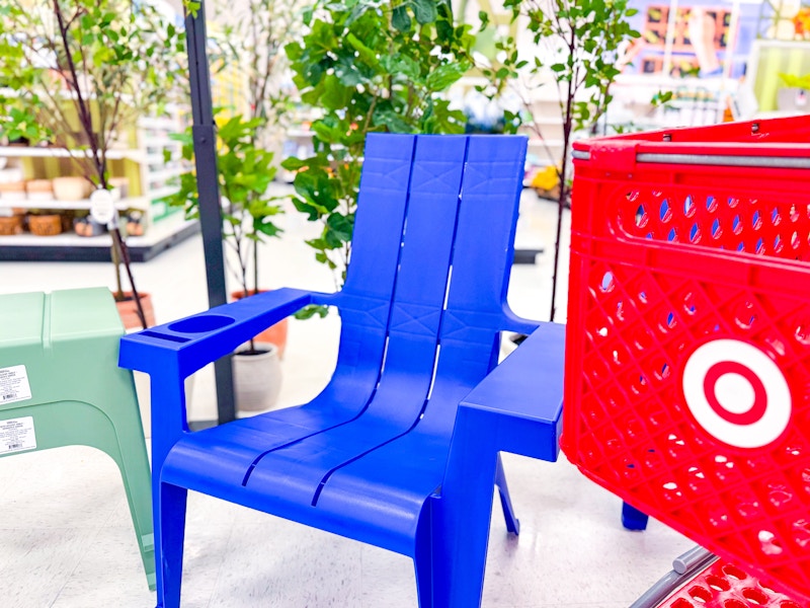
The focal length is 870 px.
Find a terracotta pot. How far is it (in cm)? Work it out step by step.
Position in the image: (271, 330)
Edges: (240, 291), (284, 357)
Apparent span = sqrt((284 - 240)^2 + (357 - 291)^2) = 79 px
True span ≈ 29.8 cm
Distance from the camera = focal length * true span / apparent span = 870 * 29.8 / 79 = 328.2 cm
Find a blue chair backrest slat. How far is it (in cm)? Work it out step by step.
Position in the image: (478, 274)
Edges: (448, 434), (502, 138)
Apparent span = sqrt((502 - 448)^2 + (434 - 138)^2) = 301 px
True span ≈ 74.2 cm
Distance from the camera = focal length * true span / apparent span = 870 * 74.2 / 301 = 214.5 cm
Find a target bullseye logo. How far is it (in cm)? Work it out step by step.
Position in the image: (737, 393)
Edges: (695, 351), (779, 436)
Apparent span = sqrt((779 - 695)^2 + (436 - 351)^2) = 120 px
True span ≈ 17.5 cm
Distance from the camera = focal length * true span / apparent span = 870 * 17.5 / 120 = 126.9 cm
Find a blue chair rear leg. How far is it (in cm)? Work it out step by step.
Position in the image: (506, 500)
Edges: (498, 454), (515, 535)
Apparent span = sqrt((515 - 498)^2 + (535 - 454)^2) = 83 px
True span ≈ 21.2 cm
Distance from the camera = focal length * true span / apparent span = 870 * 21.2 / 83 = 222.2 cm
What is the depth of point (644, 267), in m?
1.31
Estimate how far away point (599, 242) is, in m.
1.35
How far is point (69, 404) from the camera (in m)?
1.90
